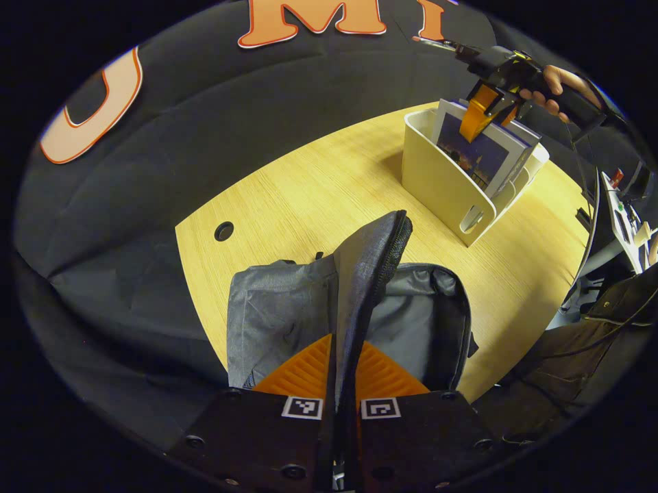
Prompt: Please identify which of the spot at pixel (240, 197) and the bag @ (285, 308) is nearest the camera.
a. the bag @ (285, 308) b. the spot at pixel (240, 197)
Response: a. the bag @ (285, 308)

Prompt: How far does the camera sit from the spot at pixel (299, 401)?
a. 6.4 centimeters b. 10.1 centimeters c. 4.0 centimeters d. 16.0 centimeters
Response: a. 6.4 centimeters

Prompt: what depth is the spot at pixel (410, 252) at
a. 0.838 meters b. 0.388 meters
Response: b. 0.388 meters

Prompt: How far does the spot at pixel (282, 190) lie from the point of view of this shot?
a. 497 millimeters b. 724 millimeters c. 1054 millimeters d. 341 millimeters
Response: a. 497 millimeters

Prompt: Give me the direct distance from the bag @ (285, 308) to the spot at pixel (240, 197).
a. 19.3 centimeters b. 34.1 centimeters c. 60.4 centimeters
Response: b. 34.1 centimeters

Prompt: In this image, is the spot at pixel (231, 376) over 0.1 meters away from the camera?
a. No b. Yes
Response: b. Yes

